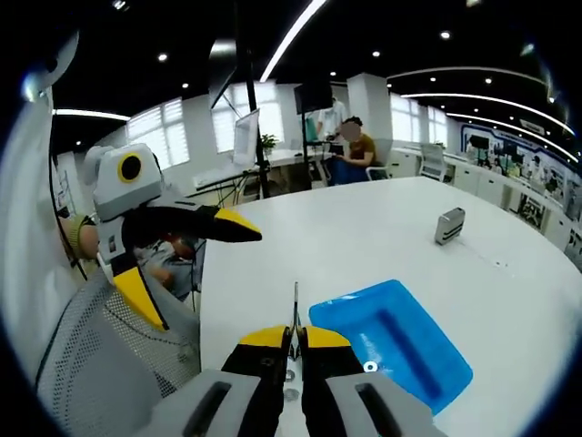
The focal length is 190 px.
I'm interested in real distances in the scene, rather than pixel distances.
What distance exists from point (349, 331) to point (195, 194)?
14.067ft

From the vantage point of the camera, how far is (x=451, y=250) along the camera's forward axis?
0.320 meters

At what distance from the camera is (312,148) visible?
2296 mm

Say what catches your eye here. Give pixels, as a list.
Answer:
- tweezers (295,309)

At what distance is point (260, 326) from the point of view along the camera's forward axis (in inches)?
9.35

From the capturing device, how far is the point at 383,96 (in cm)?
277.9

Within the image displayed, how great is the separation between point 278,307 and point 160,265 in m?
0.711

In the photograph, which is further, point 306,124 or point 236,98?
point 236,98

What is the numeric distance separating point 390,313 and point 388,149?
2.104 metres

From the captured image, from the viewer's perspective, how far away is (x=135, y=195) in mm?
140

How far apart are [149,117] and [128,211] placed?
468.2cm

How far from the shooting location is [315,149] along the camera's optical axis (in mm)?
2247

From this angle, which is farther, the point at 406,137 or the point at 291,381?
the point at 406,137

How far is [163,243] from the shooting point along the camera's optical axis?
0.797m

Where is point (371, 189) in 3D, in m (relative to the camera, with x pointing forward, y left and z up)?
(0.724, -0.317, 0.173)

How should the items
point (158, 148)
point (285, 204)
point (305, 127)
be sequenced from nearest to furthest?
point (285, 204), point (305, 127), point (158, 148)

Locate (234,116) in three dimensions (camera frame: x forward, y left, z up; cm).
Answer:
(336.9, 124.3, 243.8)

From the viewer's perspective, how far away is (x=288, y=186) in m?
2.690
